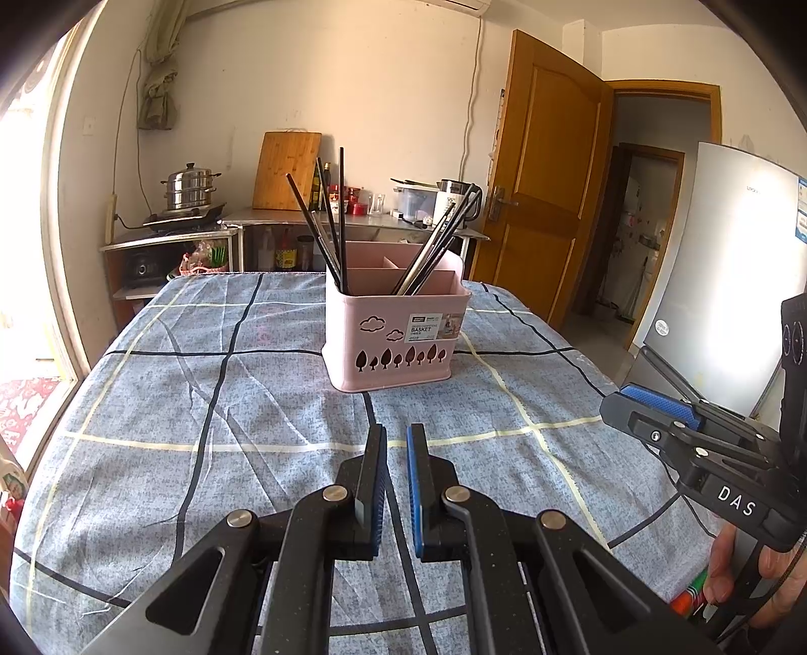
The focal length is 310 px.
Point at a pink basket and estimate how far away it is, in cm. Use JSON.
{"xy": [382, 339], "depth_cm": 31.9}
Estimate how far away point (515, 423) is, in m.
0.319
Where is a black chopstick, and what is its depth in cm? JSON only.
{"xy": [318, 235], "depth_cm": 26.1}
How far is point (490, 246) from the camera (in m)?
1.507
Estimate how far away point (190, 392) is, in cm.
28.0
